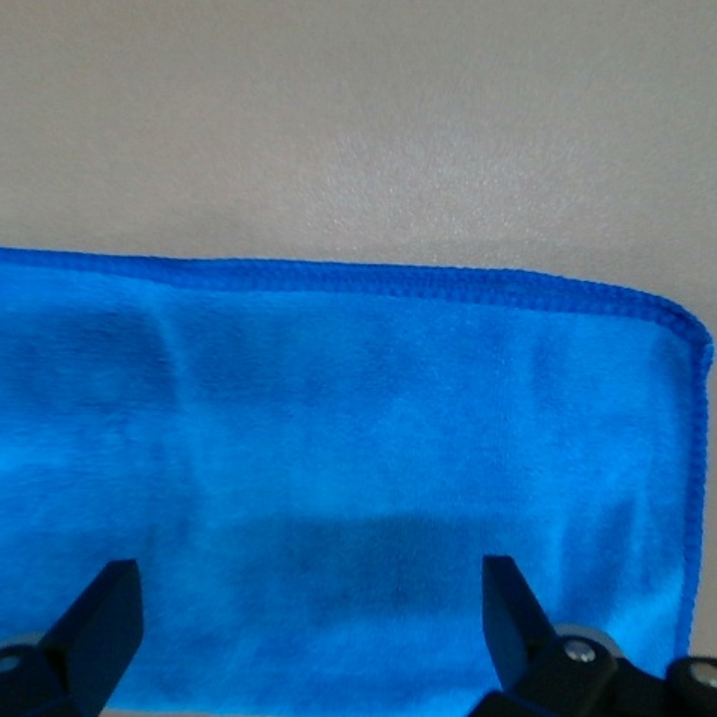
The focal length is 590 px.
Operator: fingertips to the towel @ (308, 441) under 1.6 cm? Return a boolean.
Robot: false
